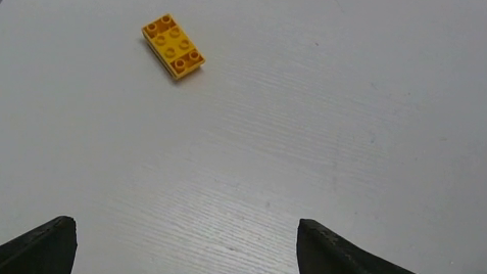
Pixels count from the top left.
Query: The orange-yellow lego width? [cm] Round it.
Result: 4
Query: Longest side of the orange-yellow lego — how long? [cm] Round it.
Result: 6
Query: the depth at the orange-yellow lego? [cm] Round it.
Result: 38
